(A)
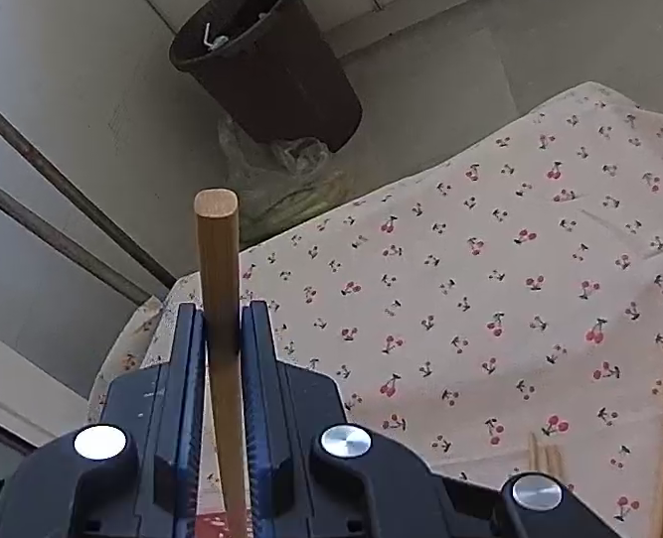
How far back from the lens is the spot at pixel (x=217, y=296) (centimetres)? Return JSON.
{"result_cm": 11.7}

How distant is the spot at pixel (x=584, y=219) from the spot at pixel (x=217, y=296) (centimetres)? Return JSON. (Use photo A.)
{"result_cm": 38.4}

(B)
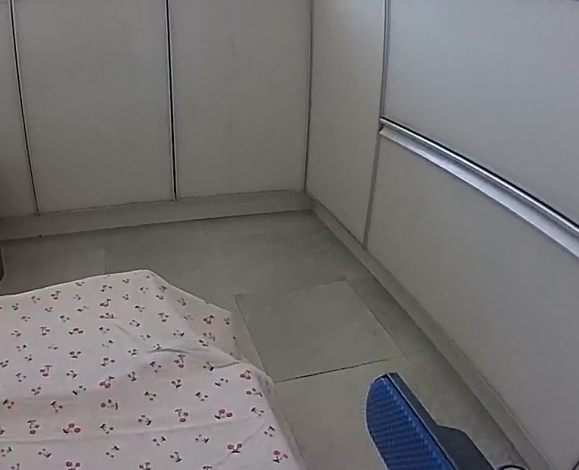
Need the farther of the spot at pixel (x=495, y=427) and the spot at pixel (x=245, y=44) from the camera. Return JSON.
{"result": "spot at pixel (x=245, y=44)"}

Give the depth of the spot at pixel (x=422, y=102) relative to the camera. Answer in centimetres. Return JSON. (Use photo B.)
{"result_cm": 85.2}

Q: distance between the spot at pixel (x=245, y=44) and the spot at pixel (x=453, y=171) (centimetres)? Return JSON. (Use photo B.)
{"result_cm": 68.6}

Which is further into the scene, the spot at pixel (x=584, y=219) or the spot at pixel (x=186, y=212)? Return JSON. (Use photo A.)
{"result": "spot at pixel (x=186, y=212)"}

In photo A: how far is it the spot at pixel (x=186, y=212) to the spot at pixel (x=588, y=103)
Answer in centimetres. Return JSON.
{"result_cm": 73.2}

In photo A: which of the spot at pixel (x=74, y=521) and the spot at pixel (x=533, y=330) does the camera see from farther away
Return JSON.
{"result": "spot at pixel (x=533, y=330)"}

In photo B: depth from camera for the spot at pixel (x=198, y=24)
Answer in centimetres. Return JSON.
{"result_cm": 112.0}

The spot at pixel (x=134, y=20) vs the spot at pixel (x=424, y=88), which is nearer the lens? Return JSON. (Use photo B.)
{"result": "spot at pixel (x=424, y=88)"}

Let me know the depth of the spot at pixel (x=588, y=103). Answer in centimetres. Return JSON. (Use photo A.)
{"result_cm": 48.9}

